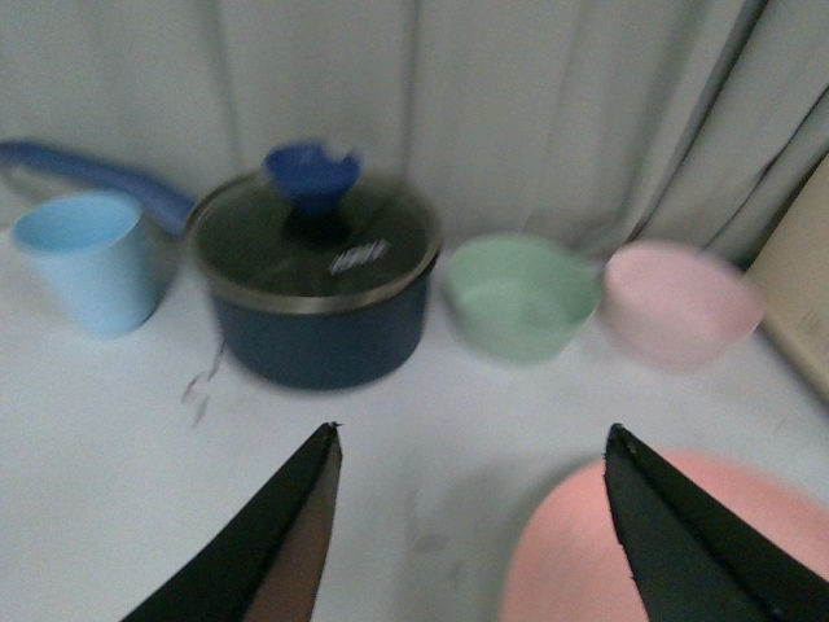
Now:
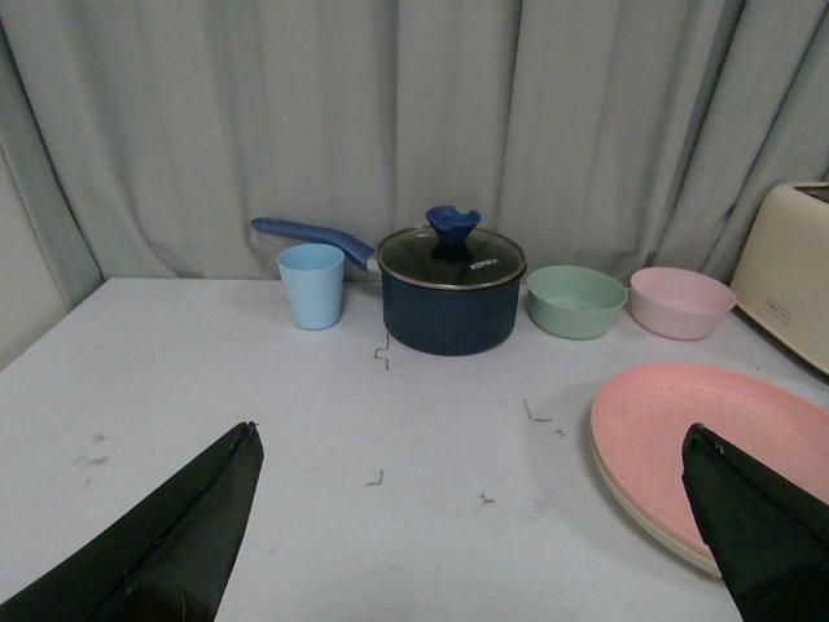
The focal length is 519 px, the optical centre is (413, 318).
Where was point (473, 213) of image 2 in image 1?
[351, 161]
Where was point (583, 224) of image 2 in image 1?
[543, 175]
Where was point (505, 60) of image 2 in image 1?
out of view
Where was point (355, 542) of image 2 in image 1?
out of view
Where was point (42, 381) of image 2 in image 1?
out of view
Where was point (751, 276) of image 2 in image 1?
[788, 270]
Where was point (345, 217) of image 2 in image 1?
[154, 147]
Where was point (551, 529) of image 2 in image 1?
out of view
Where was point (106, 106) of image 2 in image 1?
out of view
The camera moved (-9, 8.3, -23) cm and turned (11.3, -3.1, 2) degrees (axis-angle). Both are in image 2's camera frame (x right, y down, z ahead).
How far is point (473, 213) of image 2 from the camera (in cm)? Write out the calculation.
Same point in image 1: (351, 161)
Lens distortion: small
Corrected for the turn = (351, 161) rotated by (-11.3, 3.1, -2) degrees = (378, 270)
Shift in x = 378 - 473 = -95 px
Pixels from centre = 378 - 413 = -35 px
Depth = (focal length × move right - pixels from centre × move ahead) / shift = (519 × (-9) - (-35) × (-23)) / (-95) = (-4671 - 805) / (-95) = -5476 / (-95) = 57.6 cm
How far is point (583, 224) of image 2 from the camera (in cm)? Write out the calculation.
Same point in image 1: (543, 175)
Lens distortion: small
Corrected for the turn = (543, 175) rotated by (-11.3, 3.1, -2) degrees = (565, 275)
Shift in y = 275 - 224 = 51 px
Pixels from centre = 275 - 318 = -43 px
Depth = (focal length × move down - pixels from centre × move ahead) / shift = (519 × 8.3 - (-43) × (-23)) / 51 = (4307.7 - 989) / 51 = 3318.7 / 51 = 65.1 cm
